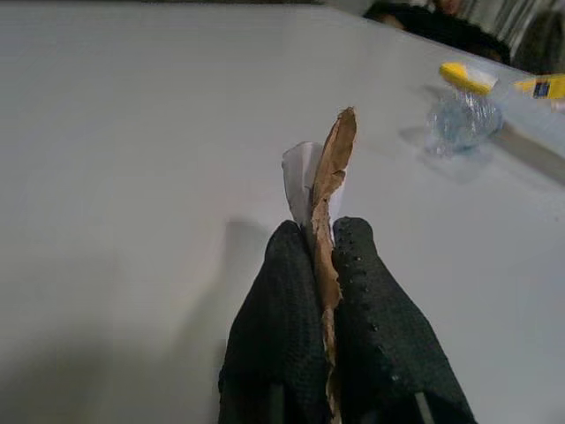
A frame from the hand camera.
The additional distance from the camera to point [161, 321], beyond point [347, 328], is 8.3 centimetres.
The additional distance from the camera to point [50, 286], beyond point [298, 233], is 5.9 centimetres.
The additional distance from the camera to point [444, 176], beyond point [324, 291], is 25.4 centimetres.
